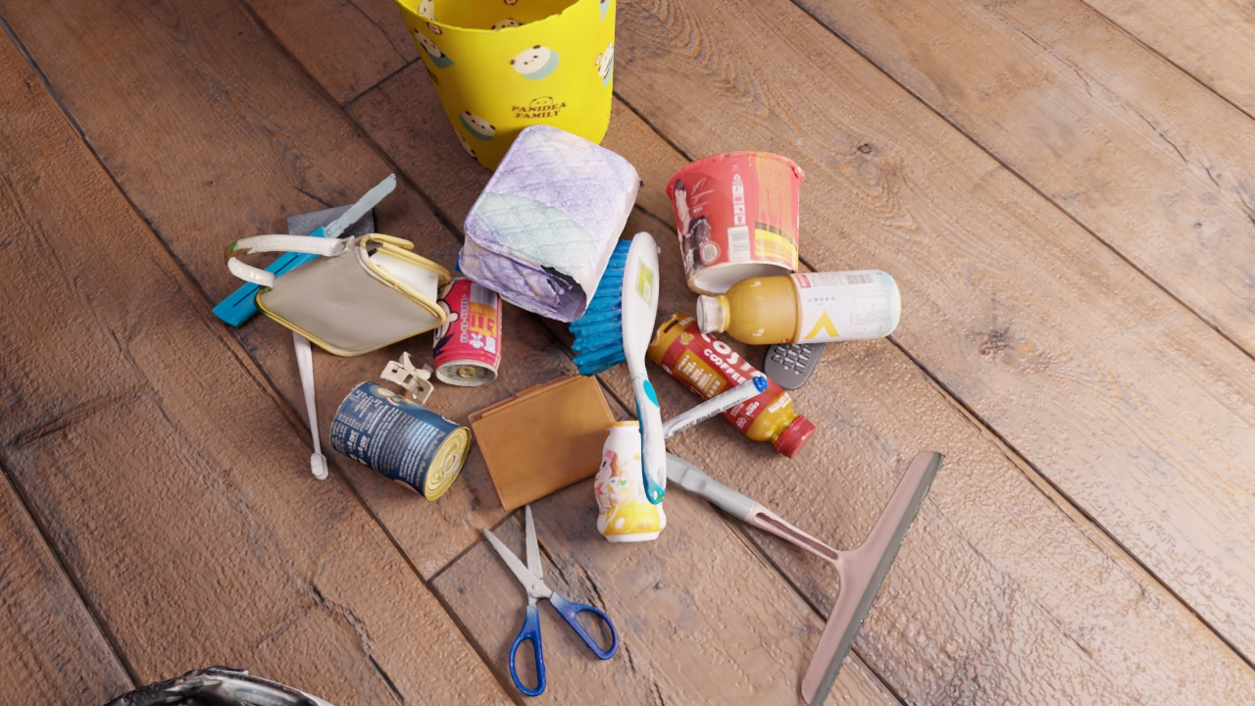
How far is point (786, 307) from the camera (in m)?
0.83
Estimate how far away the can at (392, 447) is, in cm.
85.0
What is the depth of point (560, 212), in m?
0.83
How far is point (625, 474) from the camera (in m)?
0.79
